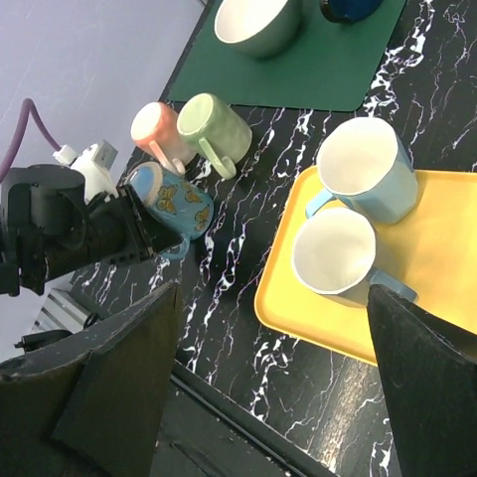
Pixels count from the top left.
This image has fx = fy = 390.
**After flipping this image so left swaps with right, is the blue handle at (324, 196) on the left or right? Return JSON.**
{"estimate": "left"}

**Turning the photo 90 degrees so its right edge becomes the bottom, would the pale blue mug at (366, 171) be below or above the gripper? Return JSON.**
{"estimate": "below"}

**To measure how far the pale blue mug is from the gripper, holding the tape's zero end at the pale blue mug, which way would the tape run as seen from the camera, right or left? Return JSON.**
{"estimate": "left"}

